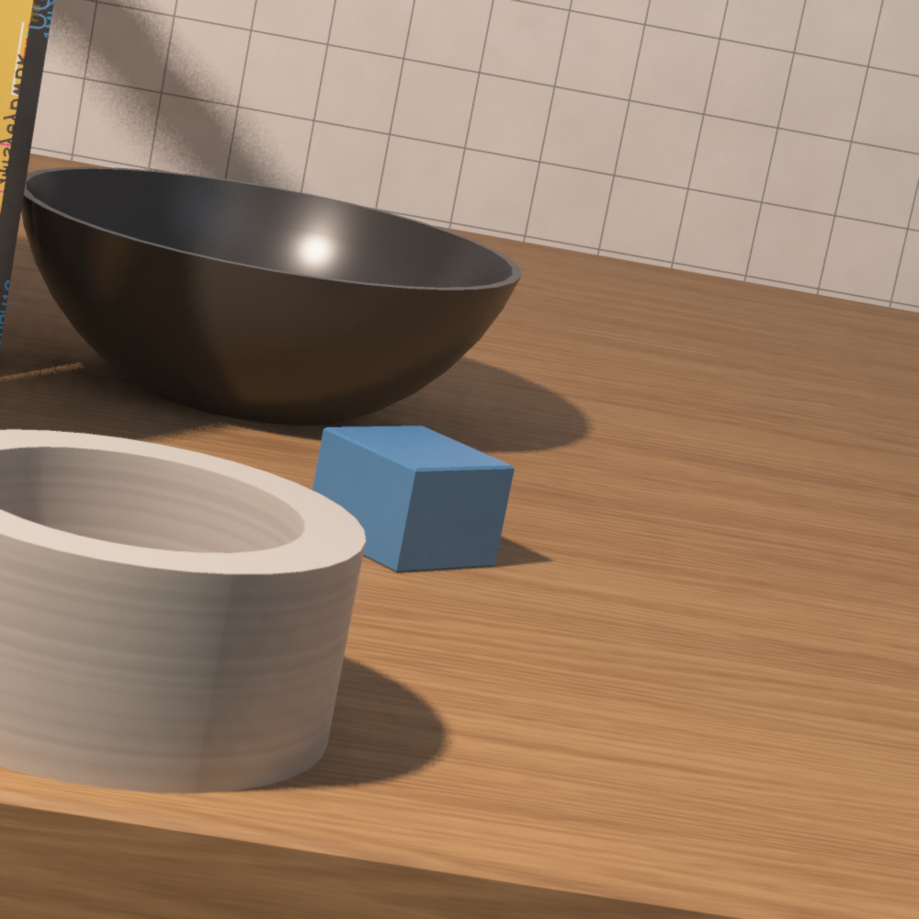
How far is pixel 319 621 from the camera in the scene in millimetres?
605

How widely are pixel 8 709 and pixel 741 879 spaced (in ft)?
0.52

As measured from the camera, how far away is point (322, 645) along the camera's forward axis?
610 mm

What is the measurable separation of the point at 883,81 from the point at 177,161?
345mm

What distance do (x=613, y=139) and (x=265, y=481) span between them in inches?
29.85

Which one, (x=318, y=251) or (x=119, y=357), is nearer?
(x=119, y=357)

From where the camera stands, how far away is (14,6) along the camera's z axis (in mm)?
768

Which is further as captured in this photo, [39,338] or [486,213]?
[486,213]

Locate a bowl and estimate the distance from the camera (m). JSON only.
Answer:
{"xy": [255, 313], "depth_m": 0.875}

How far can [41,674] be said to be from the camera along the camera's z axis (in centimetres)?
58.1

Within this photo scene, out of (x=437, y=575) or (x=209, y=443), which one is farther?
(x=209, y=443)

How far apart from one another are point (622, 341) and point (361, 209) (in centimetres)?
20.0

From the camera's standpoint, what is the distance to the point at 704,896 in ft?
1.94

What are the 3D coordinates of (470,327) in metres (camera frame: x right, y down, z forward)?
(0.003, -0.042, 0.918)

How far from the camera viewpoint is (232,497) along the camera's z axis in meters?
0.66

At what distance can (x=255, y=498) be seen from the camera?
2.146 feet

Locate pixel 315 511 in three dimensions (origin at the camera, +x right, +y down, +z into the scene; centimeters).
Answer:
(-3.2, 1.2, 64.3)

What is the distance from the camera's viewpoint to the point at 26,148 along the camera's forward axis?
89.8cm
